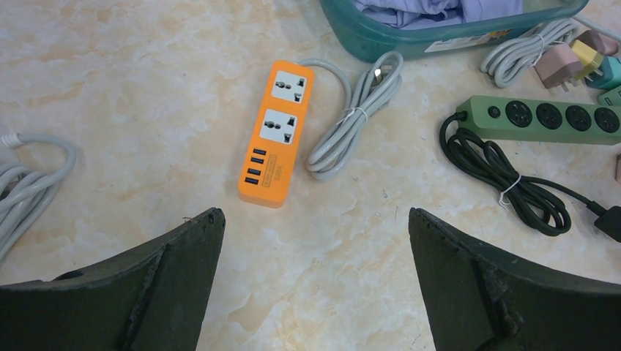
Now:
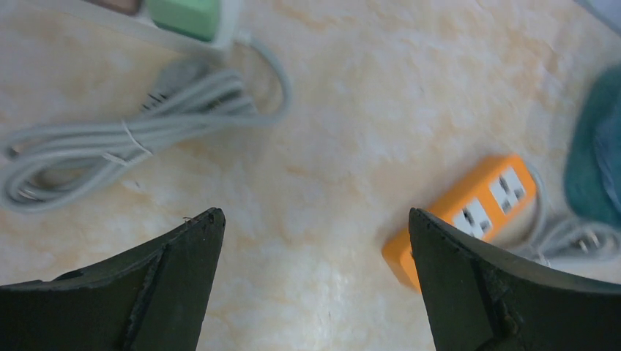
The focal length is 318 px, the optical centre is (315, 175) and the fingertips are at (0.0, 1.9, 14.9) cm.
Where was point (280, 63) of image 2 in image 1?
[59, 136]
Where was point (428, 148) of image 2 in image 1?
[221, 106]
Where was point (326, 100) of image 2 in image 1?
[115, 134]
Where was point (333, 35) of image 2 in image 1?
[88, 90]
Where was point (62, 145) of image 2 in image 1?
out of view
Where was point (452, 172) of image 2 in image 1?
[253, 107]
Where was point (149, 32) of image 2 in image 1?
out of view
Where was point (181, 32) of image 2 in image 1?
out of view
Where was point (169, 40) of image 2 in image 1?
out of view
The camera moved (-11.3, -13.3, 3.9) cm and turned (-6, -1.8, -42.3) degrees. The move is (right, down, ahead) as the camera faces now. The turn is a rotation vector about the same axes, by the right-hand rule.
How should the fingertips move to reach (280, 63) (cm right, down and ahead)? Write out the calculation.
Match in image 1: (59, 136)
Lens distortion: small
With the camera's turn undone = (59, 136) rotated by (6, 1.8, 42.3) degrees = (169, -59)
Shift in y = -59 − 63 = -122 px
Pixels from centre = -59 − 175 = -234 px
Depth = (focal length × move down − pixels from centre × move ahead) ÷ shift = (318 × (-13.3) − (-234) × 3.9) ÷ (-122) = (-4229.4 − (-912.6)) ÷ (-122) = -3316.8 ÷ (-122) = 27.2 cm
Right of the camera ≈ -3.1 cm
Down from the camera ≈ -9.7 cm
From the fingertips = (right, down, depth) − fingertips = (-3.1, -9.7, 27.2) − (0.0, 1.9, 14.9) = (-3.1, -11.6, 12.3) cm
Between the fingers? no
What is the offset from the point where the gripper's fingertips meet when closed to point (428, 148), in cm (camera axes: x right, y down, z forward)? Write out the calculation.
Match in image 1: (221, 106)
Lens distortion: small
With the camera's turn undone = (221, 106) rotated by (6, 1.8, 42.3) degrees = (312, 30)
Shift in y = 30 − 148 = -118 px
Pixels from centre = 30 − 175 = -145 px
Depth = (focal length × move down − pixels from centre × move ahead) ÷ shift = (318 × (-13.3) − (-145) × 3.9) ÷ (-118) = (-4229.4 − (-565.5)) ÷ (-118) = -3663.9 ÷ (-118) = 31.1 cm
Right of the camera = (x − centre x) × depth ÷ focal length = (428 − 315) × 31.1 ÷ 318 = 11.1 cm
Down from the camera = (y − centre y) × depth ÷ focal length = (148 − 175) × 31.1 ÷ 318 = -2.6 cm
From the fingertips = (right, down, depth) − fingertips = (11.1, -2.6, 31.1) − (0.0, 1.9, 14.9) = (11.1, -4.5, 16.2) cm
Between the fingers? no
